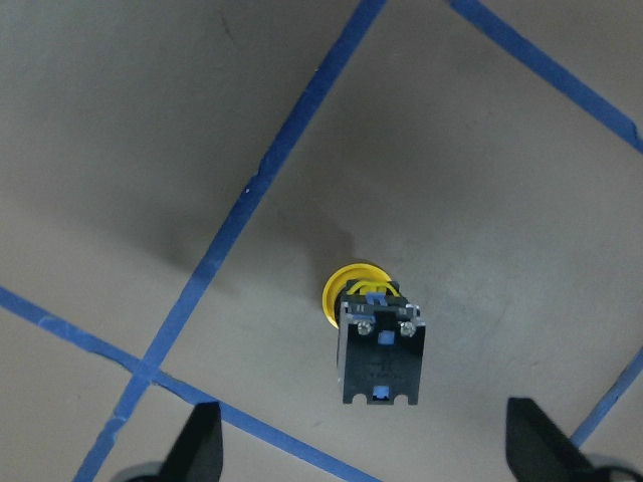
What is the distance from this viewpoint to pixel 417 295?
251 mm

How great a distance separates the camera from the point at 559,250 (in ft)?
0.822

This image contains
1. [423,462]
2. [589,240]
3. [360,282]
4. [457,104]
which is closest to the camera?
[360,282]

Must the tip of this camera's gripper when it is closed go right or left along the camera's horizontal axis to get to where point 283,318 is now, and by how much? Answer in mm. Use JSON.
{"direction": "left", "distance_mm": 34}

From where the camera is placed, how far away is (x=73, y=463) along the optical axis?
25.9 centimetres

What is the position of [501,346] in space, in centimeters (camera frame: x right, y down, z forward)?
(9.9, 5.8, 26.1)

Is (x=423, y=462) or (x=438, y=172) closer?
(x=438, y=172)

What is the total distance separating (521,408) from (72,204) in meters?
0.214

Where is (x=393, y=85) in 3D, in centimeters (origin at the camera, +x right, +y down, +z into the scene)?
(3.3, -7.6, 22.6)

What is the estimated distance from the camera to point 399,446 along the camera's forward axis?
0.270 m

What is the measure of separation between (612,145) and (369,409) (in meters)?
0.192

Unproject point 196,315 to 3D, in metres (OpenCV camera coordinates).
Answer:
(-0.067, 0.038, 0.245)

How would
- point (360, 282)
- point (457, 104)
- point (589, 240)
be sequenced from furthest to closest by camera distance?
point (589, 240)
point (457, 104)
point (360, 282)

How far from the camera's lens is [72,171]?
0.225 meters

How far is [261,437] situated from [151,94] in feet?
0.625

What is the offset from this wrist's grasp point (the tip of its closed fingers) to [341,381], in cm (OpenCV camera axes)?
(-0.6, -0.3, 2.3)

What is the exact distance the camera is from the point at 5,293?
23.6 centimetres

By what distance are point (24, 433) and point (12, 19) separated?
8.31 inches

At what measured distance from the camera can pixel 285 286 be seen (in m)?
0.245

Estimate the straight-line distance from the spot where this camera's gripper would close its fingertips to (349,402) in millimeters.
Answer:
20

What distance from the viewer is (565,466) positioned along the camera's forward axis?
11.0 centimetres

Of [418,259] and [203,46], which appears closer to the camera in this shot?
[203,46]

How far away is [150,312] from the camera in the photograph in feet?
0.797

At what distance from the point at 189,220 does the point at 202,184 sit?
20mm

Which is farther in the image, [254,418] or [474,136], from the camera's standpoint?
[254,418]

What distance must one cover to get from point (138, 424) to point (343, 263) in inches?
5.66

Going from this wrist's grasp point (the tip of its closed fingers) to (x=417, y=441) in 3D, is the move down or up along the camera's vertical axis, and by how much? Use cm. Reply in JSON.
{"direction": "down", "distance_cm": 5.8}
